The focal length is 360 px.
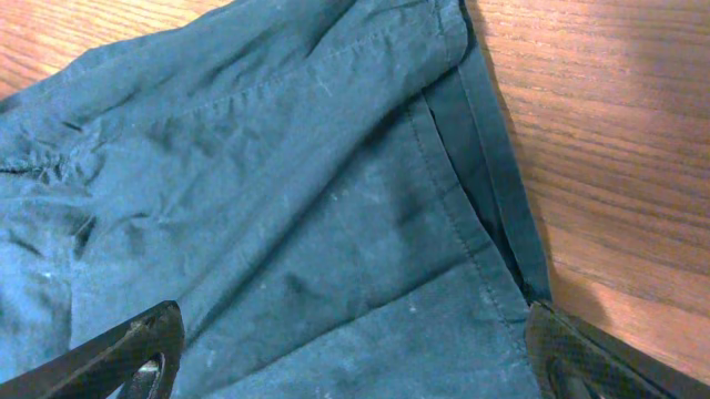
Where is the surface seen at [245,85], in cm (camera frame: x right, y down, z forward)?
(-6.8, -7.2, 23.0)

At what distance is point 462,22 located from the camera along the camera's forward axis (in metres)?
0.191

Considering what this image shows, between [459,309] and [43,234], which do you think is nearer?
[459,309]

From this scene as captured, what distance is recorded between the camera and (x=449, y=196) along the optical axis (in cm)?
18.6

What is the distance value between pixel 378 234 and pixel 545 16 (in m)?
0.143

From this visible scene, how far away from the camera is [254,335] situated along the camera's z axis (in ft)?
0.673

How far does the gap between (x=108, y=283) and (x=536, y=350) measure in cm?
26.2

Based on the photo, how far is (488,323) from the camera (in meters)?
0.172

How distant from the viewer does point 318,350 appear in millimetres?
194

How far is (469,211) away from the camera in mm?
182

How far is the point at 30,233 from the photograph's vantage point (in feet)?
0.886

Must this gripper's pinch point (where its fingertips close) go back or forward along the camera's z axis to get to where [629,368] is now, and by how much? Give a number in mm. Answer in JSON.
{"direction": "back", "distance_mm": 31}

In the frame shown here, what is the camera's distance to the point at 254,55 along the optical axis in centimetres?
22.9

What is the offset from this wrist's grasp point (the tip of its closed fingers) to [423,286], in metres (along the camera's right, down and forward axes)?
(0.037, 0.010, 0.089)

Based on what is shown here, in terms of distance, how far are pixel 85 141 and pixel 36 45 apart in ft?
0.377

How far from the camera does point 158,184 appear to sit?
0.240 metres

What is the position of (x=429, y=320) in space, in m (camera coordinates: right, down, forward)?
(0.039, 0.061, 0.179)

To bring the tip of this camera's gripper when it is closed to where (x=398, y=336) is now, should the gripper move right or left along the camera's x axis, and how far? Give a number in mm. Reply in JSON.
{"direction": "right", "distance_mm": 24}

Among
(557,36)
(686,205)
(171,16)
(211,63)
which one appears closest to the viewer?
(686,205)

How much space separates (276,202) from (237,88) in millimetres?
82

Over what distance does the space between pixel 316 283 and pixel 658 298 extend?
15.9cm

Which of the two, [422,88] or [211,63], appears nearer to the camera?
[422,88]

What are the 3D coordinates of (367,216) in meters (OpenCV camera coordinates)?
(0.009, 0.010, 0.196)

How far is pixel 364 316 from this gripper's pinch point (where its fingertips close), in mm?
99

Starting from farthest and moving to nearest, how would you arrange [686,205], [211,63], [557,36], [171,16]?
[171,16]
[211,63]
[557,36]
[686,205]

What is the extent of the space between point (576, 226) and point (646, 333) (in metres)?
0.052

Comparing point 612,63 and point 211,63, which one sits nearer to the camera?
point 612,63
